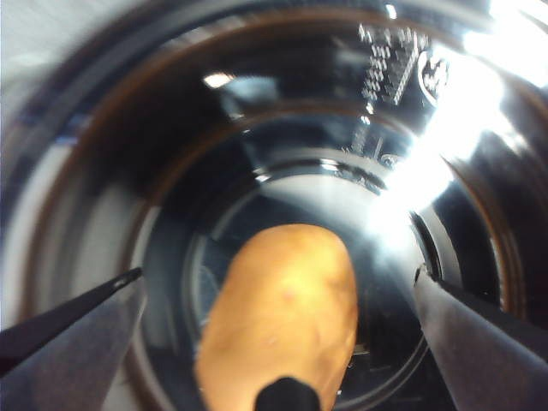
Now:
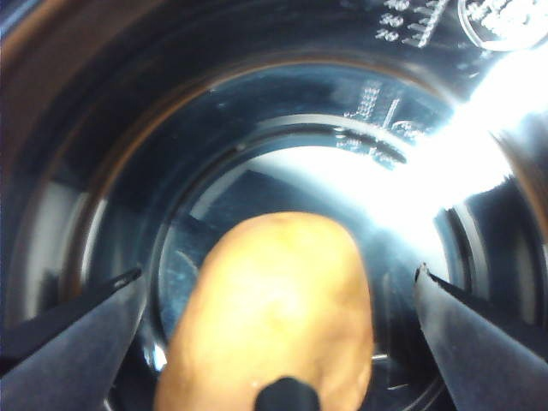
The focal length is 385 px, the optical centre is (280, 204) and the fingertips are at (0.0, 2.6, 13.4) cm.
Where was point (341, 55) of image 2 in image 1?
[337, 107]
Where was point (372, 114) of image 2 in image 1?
[363, 150]
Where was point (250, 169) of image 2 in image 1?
[264, 194]
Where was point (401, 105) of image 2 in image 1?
[386, 146]
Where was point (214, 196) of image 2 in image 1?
[236, 214]
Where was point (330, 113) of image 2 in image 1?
[329, 149]
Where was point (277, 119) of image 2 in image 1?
[288, 154]
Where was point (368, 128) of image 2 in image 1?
[360, 161]
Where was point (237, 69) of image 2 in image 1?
[261, 114]
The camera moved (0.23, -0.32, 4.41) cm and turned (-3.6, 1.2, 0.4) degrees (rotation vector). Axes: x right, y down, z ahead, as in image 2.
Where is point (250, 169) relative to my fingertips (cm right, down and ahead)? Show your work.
In image 1: (264, 194)
Lens distortion: small
With the camera's turn undone = (264, 194) rotated by (3.6, -1.2, -0.4) degrees = (256, 170)
Disparity in x = 256 − 250 = 6 px, too small to triangulate
Depth by eye ≈ 18.4 cm
Right of the camera = (x − centre x) × depth / focal length = (250 − 280) × 18.4 / 385 = -1.4 cm
Down from the camera = (y − centre y) × depth / focal length = (169 − 204) × 18.4 / 385 = -1.7 cm
From the fingertips = (right, down, depth) − fingertips = (-1.4, -1.7, 18.4) − (0.0, 2.6, 13.4) = (-1.4, -4.3, 5.0) cm
Between the fingers? no
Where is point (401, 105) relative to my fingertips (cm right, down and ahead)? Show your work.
In image 1: (386, 146)
Lens distortion: small
With the camera's turn undone = (386, 146) rotated by (3.6, -1.2, -0.4) degrees = (378, 121)
Disparity in x = 378 − 401 = -23 px
Pixels from centre = 378 − 280 = 98 px
Depth = (focal length × move right − pixels from centre × move ahead) / disparity = (385 × 0.23 − 98 × 4.41) / (-23) = (88.55 − 432.18) / (-23) = -343.63 / (-23) = 14.9 cm
Right of the camera = (x − centre x) × depth / focal length = (401 − 280) × 14.9 / 385 = 4.7 cm
Down from the camera = (y − centre y) × depth / focal length = (105 − 204) × 14.9 / 385 = -3.8 cm
From the fingertips = (right, down, depth) − fingertips = (4.7, -3.8, 14.9) − (0.0, 2.6, 13.4) = (4.7, -6.4, 1.5) cm
Between the fingers? no
